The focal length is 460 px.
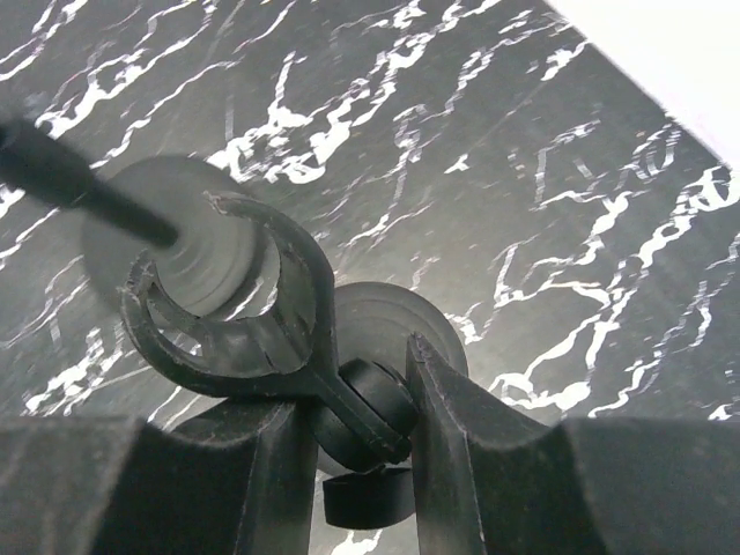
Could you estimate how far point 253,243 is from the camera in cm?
27.1

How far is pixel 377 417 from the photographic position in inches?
4.20

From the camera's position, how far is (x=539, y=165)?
0.30 m

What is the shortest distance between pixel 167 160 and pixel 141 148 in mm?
27

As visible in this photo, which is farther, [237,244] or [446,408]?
[237,244]

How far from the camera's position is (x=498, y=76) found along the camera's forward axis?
0.30m

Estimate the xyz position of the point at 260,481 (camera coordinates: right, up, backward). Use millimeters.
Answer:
(-13, -24, -55)

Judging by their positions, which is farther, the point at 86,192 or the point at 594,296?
the point at 594,296

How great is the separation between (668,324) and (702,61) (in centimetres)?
16.2

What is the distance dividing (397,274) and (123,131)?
0.662 ft

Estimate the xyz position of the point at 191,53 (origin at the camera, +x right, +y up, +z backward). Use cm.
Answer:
(-12.1, 15.4, -30.2)

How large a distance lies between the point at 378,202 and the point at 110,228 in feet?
0.54

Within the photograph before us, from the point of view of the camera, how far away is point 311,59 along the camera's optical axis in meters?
0.30

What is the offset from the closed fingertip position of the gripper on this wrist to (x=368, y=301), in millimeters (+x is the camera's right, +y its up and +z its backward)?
(0, 8, -124)

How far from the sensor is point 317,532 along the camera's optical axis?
261 millimetres

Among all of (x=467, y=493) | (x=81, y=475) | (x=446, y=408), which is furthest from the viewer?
(x=446, y=408)

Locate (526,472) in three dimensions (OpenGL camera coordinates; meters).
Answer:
(0.014, -0.017, -0.041)

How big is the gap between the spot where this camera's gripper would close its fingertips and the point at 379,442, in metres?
0.05

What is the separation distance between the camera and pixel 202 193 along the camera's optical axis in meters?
0.27

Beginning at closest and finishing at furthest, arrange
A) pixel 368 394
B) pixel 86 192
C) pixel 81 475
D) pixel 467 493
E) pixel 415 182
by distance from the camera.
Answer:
1. pixel 81 475
2. pixel 467 493
3. pixel 368 394
4. pixel 86 192
5. pixel 415 182

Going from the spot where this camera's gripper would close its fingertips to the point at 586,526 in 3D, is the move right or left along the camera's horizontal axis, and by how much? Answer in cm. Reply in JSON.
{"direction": "right", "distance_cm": 1.6}

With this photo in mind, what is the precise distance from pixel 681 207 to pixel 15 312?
0.43 m

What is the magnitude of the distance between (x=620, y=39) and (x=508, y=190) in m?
0.13

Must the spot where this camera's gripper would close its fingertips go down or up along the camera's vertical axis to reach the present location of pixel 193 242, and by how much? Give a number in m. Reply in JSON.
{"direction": "up", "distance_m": 0.043}

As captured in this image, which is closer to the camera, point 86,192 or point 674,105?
point 86,192

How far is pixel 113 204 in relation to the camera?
0.649 feet

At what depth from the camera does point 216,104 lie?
11.70 inches
